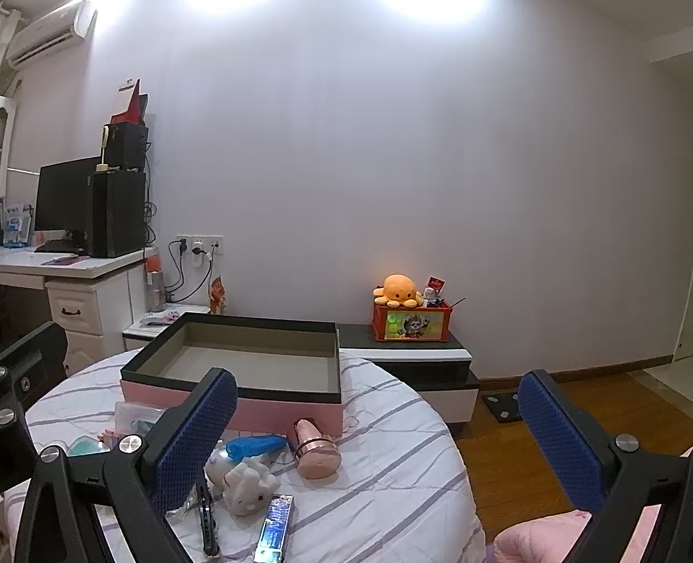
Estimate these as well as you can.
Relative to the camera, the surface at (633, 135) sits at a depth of 57.8 inches.
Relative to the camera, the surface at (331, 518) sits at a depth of 9.5 inches.
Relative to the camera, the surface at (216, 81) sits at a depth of 53.0 inches.
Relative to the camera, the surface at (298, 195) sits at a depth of 58.8 inches.
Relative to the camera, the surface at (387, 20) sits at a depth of 51.9 inches.
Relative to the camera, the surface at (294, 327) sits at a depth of 22.7 inches.
